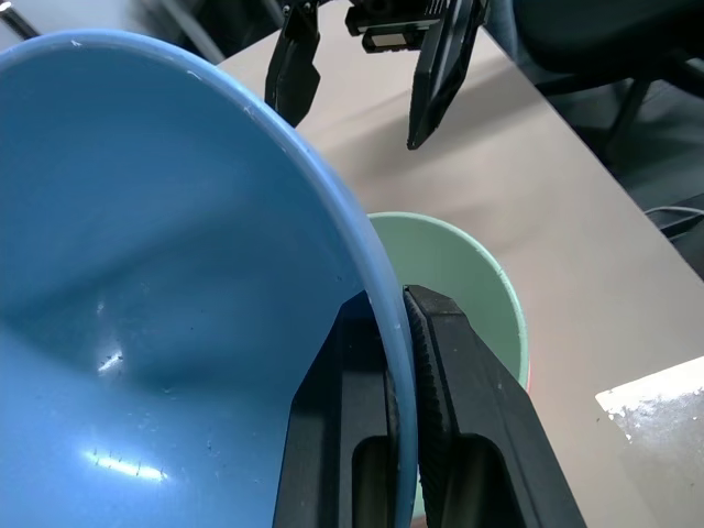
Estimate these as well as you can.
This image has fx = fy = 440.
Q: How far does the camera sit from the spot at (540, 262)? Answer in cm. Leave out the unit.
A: 25.6
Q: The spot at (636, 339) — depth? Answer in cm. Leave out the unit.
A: 21.4
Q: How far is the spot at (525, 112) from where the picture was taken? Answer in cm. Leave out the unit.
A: 32.1
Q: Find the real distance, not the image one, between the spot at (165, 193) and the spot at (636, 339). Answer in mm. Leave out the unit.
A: 221
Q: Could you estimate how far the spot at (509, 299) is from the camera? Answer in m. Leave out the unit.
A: 0.164
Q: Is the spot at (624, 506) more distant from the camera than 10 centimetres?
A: Yes
